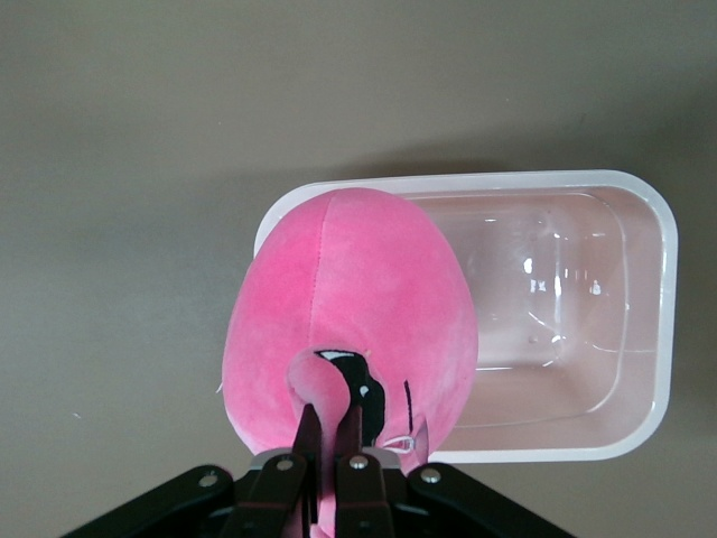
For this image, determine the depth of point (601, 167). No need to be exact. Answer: 46 centimeters
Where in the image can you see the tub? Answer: (626, 336)
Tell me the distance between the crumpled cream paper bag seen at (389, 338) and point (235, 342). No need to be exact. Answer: no crumpled cream paper bag in view
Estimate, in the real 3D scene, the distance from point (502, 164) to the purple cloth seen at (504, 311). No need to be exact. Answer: purple cloth not visible
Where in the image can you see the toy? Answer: (347, 303)
